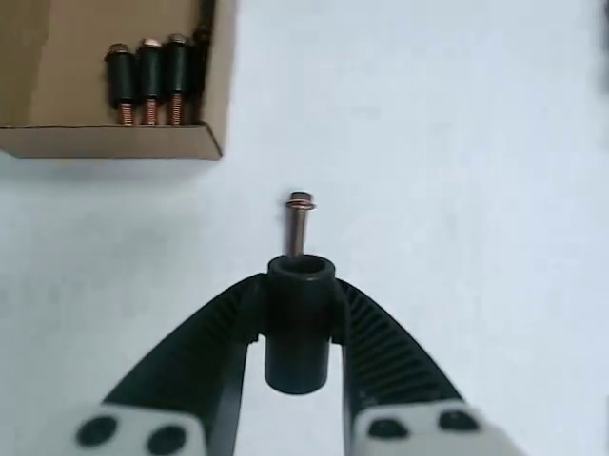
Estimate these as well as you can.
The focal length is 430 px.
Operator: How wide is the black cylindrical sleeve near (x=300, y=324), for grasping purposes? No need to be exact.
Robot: 2 centimetres
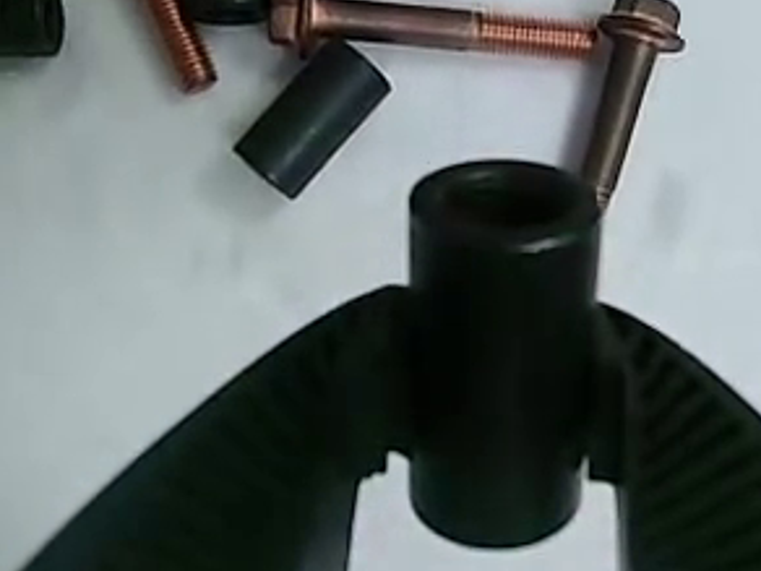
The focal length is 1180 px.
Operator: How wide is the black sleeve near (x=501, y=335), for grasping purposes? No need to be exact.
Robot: 2 centimetres
